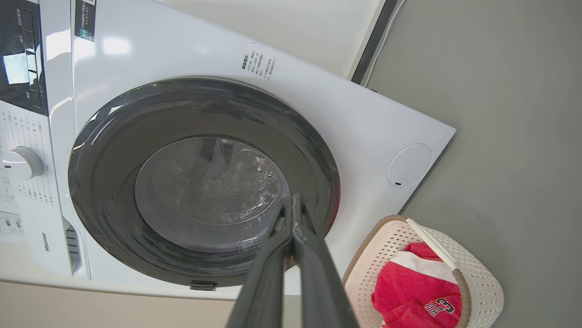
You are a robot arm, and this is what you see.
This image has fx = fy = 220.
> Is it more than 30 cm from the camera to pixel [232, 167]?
yes
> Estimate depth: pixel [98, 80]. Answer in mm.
about 308 mm
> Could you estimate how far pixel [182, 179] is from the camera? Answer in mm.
about 420 mm
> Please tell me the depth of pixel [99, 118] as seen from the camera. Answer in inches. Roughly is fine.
about 12 in
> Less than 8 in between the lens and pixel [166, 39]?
no
